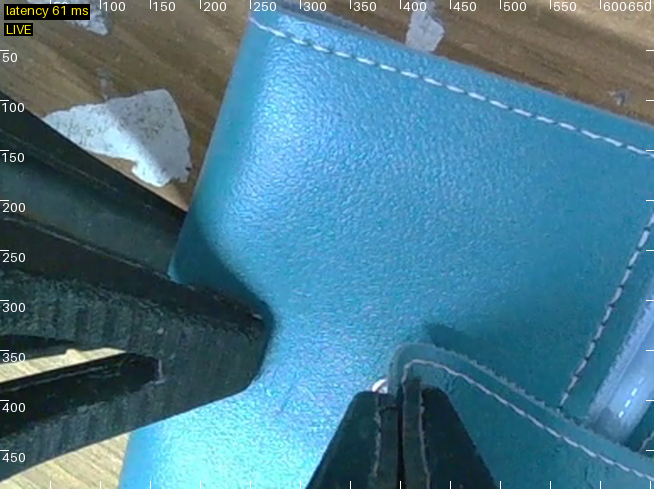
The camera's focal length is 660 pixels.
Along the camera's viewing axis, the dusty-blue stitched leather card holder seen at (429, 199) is 9.0 cm out.
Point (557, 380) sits 9.3 cm from the camera.
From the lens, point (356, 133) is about 8.9 cm away.
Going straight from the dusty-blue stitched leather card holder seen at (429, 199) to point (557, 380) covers 3.2 cm.
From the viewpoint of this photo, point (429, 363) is 9.6 cm away.
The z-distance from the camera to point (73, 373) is 10.7 cm.
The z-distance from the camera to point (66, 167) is 10.5 cm.
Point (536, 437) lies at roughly 9.5 cm from the camera.
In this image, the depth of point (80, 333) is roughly 9.2 cm.
